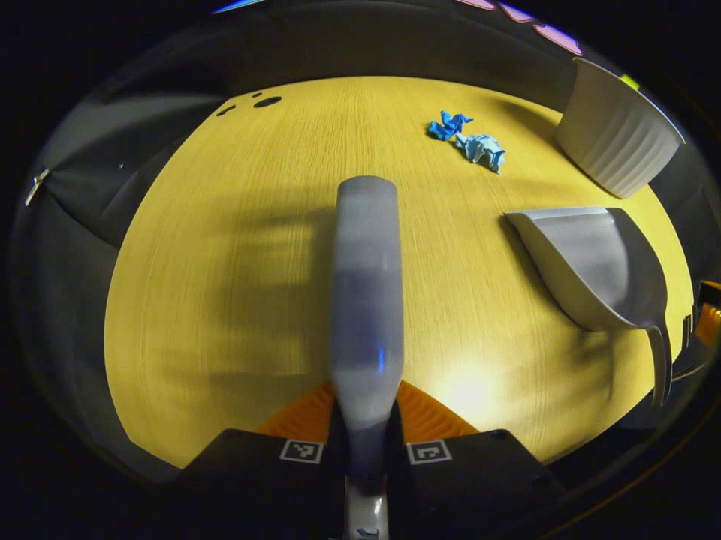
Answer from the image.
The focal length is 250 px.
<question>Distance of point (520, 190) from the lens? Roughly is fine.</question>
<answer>21 cm.</answer>
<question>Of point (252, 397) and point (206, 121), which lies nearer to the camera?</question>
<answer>Point (252, 397).</answer>
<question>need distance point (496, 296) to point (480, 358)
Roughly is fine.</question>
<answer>5 cm.</answer>
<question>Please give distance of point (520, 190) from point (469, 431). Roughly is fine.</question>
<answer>26 cm.</answer>
